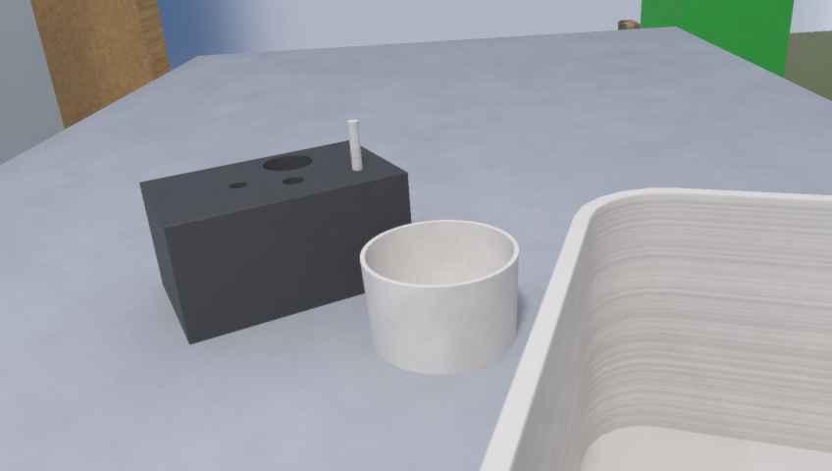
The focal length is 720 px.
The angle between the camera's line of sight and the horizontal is 23°.
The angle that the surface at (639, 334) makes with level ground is 90°.
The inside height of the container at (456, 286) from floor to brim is 3.0 centimeters.
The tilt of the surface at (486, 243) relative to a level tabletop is 88°.
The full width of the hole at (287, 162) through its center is 2.4 centimeters.
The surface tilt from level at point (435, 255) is 87°.
